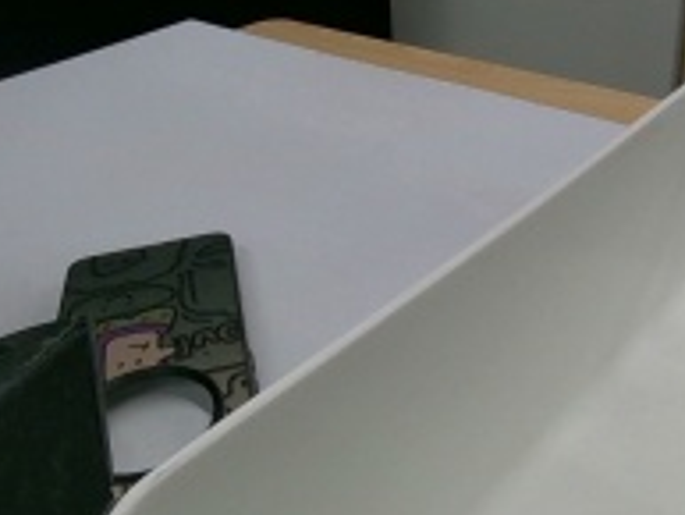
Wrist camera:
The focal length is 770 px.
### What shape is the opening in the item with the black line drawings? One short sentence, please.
The opening looks rounded, like a circle or an oval.

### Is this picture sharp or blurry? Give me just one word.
Blurry

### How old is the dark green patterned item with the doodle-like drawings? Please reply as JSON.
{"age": null, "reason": "The photo can't show how old the item is."}

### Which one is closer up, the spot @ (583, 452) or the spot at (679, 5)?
The spot @ (583, 452) is closer.

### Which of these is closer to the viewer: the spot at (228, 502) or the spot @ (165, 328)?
The spot at (228, 502) is nearer.

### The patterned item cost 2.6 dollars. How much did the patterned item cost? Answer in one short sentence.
The patterned item cost 2.6 dollars.

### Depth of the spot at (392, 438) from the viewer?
It's roughly 188 mm from the lens.

